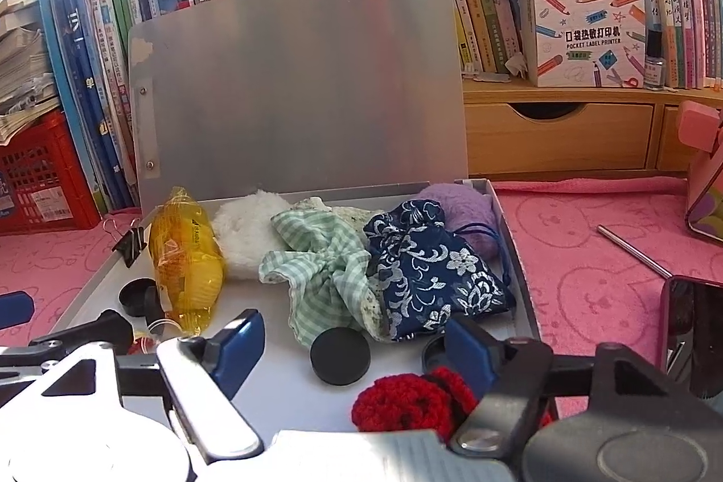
> how far is the black round disc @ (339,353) from the camera along each axis (x right, y down, z forward)? give three numbers in millimetres.
(-11, 77, 226)
> What are the coordinates, in millimetres, of the purple fluffy plush in a camera-centered frame with axes x right, y down, z forward?
(74, -7, 294)
> Write the position of the dark phone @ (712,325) relative to the camera as x, y, z, in millimetres, using the axes x right, y down, z forward.
(214, 67, 183)
